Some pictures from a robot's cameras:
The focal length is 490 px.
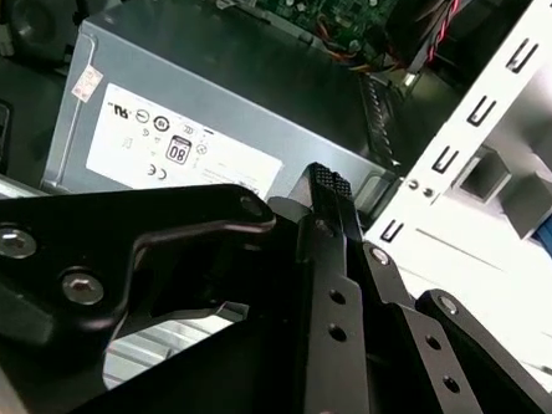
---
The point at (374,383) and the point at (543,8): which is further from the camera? Probably the point at (543,8).
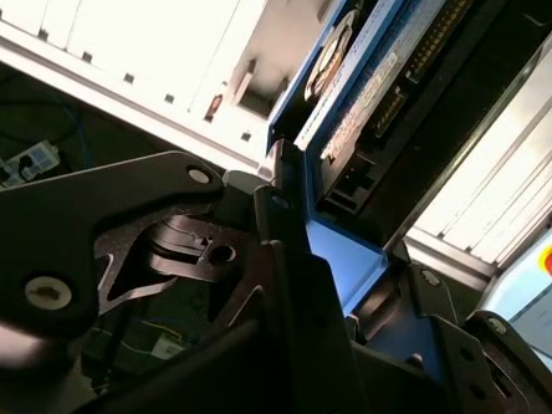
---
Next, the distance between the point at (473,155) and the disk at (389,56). About 39.9 cm apart.
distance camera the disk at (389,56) Depth: 13.0 cm.
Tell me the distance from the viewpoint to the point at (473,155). Looks like 49.2 cm.
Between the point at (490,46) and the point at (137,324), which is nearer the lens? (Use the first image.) The point at (137,324), I think.
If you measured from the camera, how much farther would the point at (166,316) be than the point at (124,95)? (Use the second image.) It's 117.2 cm deeper.
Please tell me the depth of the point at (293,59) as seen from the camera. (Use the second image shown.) I'd estimate 44.0 cm.
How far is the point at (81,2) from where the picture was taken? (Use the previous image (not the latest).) Depth: 33.1 cm.
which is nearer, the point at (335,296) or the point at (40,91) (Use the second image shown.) The point at (335,296) sits closer.
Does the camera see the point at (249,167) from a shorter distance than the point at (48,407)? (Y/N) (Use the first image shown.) N
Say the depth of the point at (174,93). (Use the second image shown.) Roughly 46.8 cm from the viewpoint.
